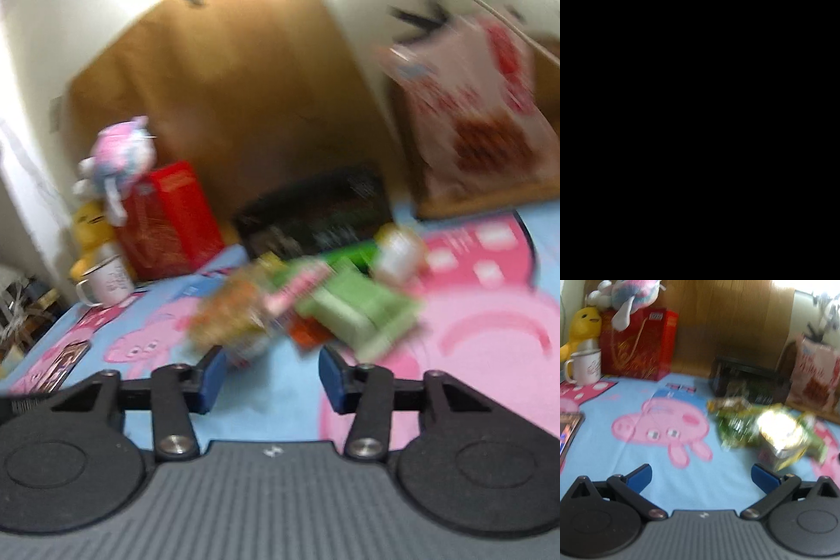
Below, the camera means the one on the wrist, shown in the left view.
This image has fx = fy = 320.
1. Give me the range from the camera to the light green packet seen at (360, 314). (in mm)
200 mm
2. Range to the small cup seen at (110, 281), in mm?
551 mm
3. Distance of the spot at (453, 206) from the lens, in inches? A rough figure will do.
13 in
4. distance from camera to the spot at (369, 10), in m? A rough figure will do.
0.34 m
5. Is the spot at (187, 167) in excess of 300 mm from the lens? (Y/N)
Y
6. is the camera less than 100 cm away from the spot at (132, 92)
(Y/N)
Y
